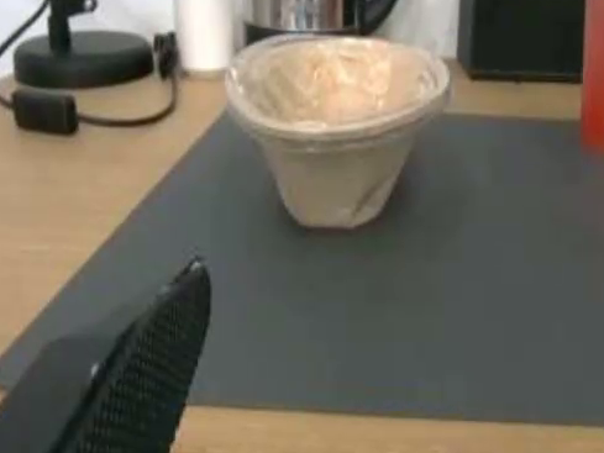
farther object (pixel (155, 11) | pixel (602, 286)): pixel (155, 11)
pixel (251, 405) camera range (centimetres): 25.8
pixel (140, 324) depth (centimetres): 9.9
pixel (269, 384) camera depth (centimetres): 26.7
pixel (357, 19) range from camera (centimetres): 76.9
